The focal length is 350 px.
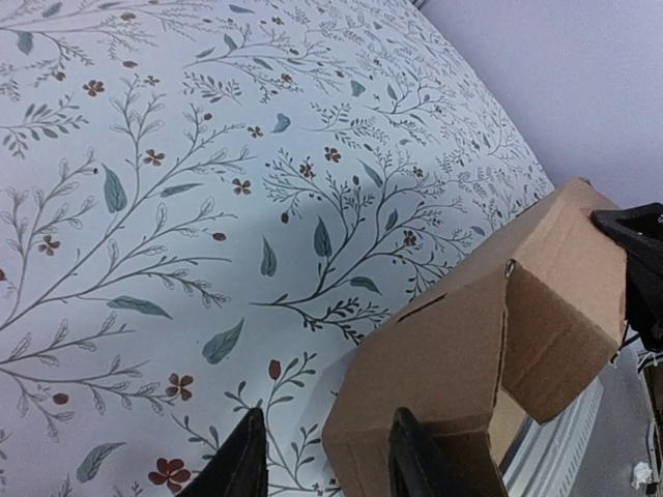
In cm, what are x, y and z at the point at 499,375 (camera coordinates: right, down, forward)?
(4.5, 3.5, 8.2)

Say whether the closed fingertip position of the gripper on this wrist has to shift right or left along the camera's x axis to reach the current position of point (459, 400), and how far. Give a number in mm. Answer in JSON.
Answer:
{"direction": "right", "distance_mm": 36}

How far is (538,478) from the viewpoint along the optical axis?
25.4 centimetres

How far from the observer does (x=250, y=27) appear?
0.318 meters

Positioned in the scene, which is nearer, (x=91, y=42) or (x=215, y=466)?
(x=215, y=466)

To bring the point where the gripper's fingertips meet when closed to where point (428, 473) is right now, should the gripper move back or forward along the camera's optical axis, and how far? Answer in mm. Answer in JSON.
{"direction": "back", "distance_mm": 32}

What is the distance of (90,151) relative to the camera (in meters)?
0.182

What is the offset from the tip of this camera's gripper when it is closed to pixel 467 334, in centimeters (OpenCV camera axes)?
(4.5, -2.3, 1.4)

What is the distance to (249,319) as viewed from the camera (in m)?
0.194

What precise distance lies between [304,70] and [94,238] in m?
0.257

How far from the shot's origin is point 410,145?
36.5cm

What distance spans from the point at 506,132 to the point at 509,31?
0.273 meters

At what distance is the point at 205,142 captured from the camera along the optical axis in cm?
23.1

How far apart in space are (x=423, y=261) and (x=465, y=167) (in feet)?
0.616

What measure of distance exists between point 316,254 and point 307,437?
119 millimetres

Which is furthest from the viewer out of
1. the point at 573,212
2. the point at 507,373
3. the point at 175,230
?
the point at 175,230

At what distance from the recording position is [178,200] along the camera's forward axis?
0.663ft

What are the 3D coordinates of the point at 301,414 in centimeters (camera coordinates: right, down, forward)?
(-1.5, 9.7, 18.5)

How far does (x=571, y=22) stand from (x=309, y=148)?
2.230 feet

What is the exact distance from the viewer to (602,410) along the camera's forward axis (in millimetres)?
378

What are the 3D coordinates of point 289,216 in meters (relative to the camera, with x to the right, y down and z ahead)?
(-0.027, -0.018, 0.241)

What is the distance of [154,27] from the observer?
0.251 m

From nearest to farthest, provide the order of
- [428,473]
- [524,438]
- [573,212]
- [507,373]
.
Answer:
[428,473] < [507,373] < [573,212] < [524,438]

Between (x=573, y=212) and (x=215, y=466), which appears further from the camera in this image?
(x=573, y=212)

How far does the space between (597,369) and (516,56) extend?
2.551 ft

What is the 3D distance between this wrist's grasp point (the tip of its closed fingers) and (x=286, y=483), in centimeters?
10.6

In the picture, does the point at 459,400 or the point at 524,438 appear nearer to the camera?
the point at 459,400
